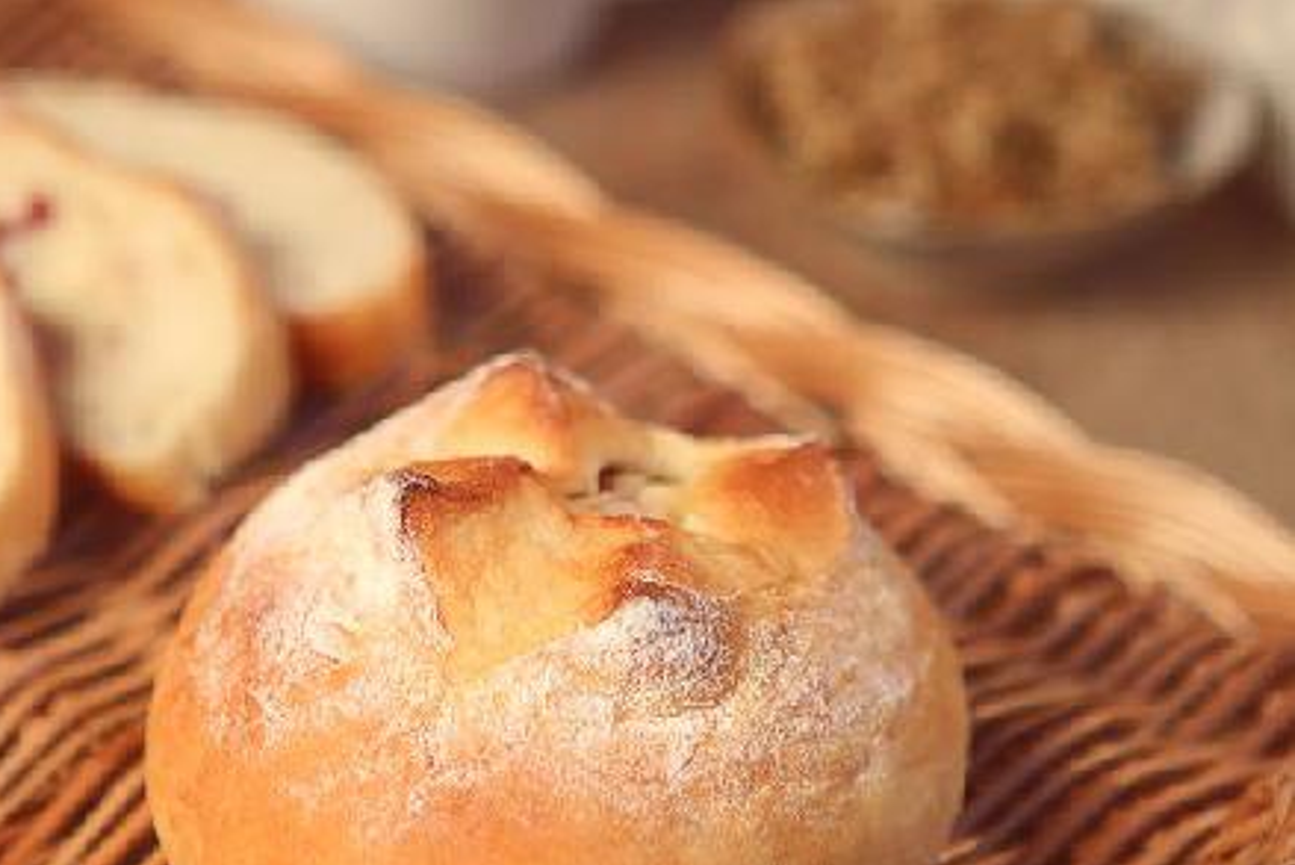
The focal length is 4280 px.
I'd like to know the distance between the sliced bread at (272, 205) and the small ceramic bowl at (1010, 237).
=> 109 mm.
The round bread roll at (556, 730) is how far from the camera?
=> 494 mm.
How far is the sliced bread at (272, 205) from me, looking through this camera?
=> 612 mm.
